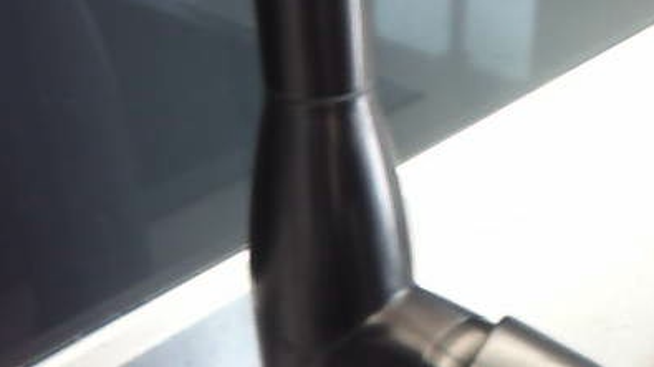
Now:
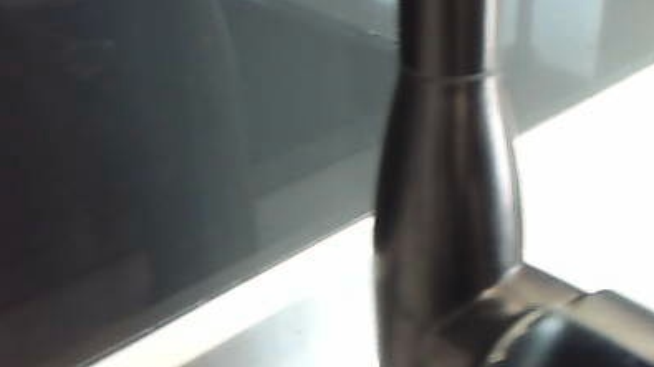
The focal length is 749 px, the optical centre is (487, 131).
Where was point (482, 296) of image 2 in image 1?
[367, 322]
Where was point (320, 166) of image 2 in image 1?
[212, 188]
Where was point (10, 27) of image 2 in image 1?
out of view
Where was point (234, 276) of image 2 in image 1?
[118, 308]
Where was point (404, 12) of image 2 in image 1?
[270, 32]
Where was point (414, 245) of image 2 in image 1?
[292, 273]
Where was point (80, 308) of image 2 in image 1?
out of view
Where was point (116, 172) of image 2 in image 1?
out of view
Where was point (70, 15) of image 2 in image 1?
out of view
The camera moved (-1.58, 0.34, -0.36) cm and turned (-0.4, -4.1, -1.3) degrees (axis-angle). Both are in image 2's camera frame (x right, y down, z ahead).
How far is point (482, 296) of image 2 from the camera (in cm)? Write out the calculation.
Match in image 1: (367, 322)
Lens distortion: small
Corrected for the turn = (367, 322) rotated by (0.4, 4.1, 1.3) degrees = (417, 313)
Disparity in x = 417 - 482 = -65 px
Pixels from centre = 417 - 487 = -70 px
Depth = (focal length × move right - pixels from centre × move ahead) / disparity = (749 × (-1.58) - (-70) × (-0.36)) / (-65) = (-1183.42 - 25.2) / (-65) = -1208.62 / (-65) = 18.6 cm
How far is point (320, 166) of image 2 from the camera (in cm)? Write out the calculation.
Match in image 1: (212, 188)
Lens distortion: small
Corrected for the turn = (212, 188) rotated by (0.4, 4.1, 1.3) degrees = (270, 176)
Disparity in x = 270 - 320 = -50 px
Pixels from centre = 270 - 487 = -217 px
Depth = (focal length × move right - pixels from centre × move ahead) / disparity = (749 × (-1.58) - (-217) × (-0.36)) / (-50) = (-1183.42 - 78.12) / (-50) = -1261.54 / (-50) = 25.2 cm
